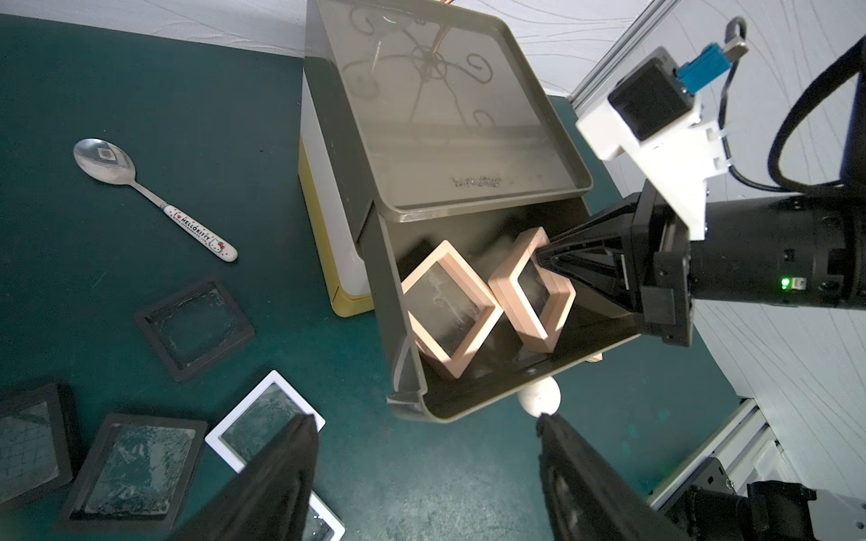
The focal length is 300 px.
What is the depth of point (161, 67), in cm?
37.3
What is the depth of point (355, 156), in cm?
18.6
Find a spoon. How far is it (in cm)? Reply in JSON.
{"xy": [100, 158], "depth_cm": 29.3}
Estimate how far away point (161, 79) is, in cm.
36.7
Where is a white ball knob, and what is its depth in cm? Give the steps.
Position in the image: (539, 397)
Edges: (522, 407), (559, 391)
Size in pixels = √((559 − 522)² + (407 − 391)²) = 40 px
True size ≈ 2.7 cm
Distance from the camera = focal length × true size ÷ size in pixels = 300 × 2.7 ÷ 40 = 20.2 cm
